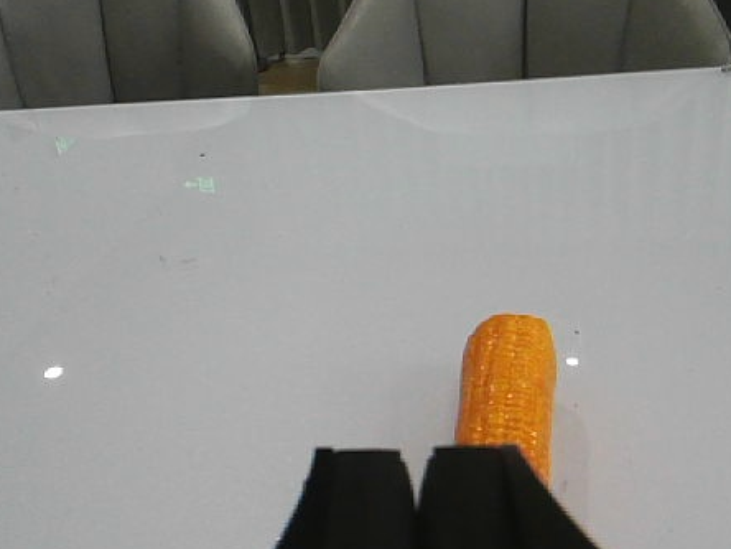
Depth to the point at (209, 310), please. about 20.0 in
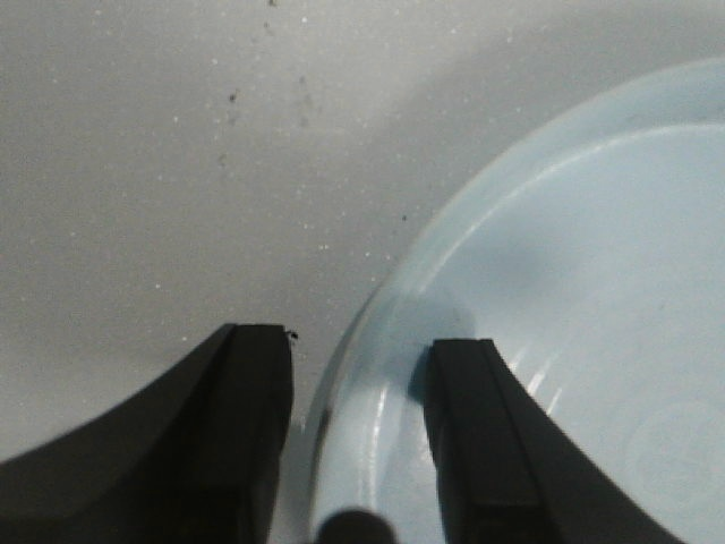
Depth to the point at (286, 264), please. about 4.9 in
